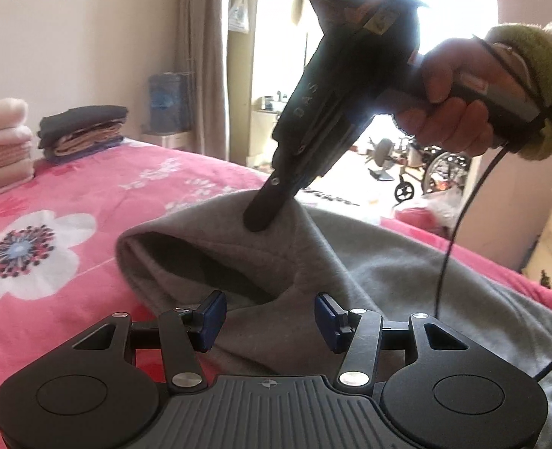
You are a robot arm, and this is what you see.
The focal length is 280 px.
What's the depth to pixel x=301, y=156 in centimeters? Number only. 16.2
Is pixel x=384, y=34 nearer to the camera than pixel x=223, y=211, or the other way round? pixel x=384, y=34
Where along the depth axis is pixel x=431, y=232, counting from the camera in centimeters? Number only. 134.5
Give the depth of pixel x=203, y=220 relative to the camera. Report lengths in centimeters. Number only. 19.3
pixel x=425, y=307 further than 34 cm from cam No
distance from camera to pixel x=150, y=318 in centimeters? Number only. 21.9
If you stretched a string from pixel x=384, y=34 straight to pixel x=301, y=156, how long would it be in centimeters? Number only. 9.4
